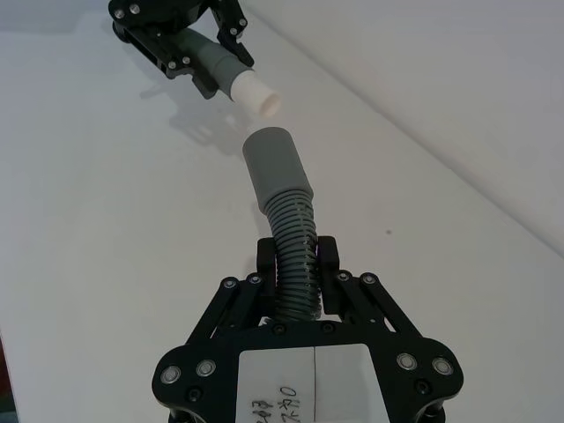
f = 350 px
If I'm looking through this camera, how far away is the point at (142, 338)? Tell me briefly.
The camera is 23.2cm from the point at (142, 338).

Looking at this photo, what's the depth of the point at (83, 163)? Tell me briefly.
Around 31.0cm.

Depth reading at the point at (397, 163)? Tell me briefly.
Looks like 38.1cm.

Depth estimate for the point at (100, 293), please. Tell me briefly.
Around 24.6cm.

